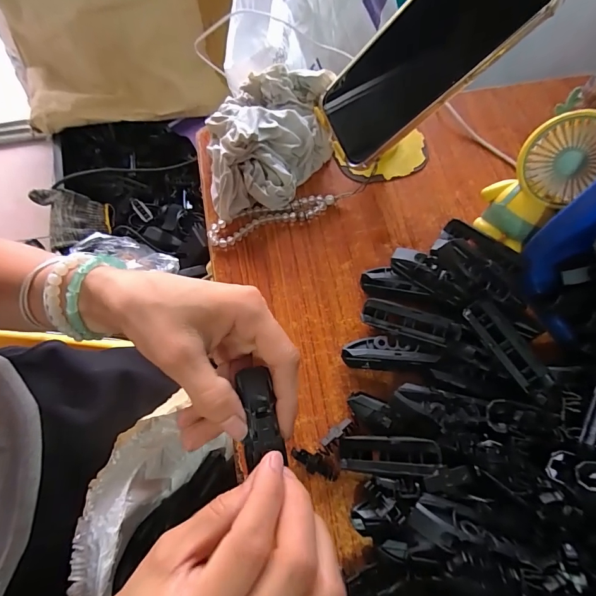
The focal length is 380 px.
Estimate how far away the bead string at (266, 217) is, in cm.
33.6
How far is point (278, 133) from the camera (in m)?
0.312
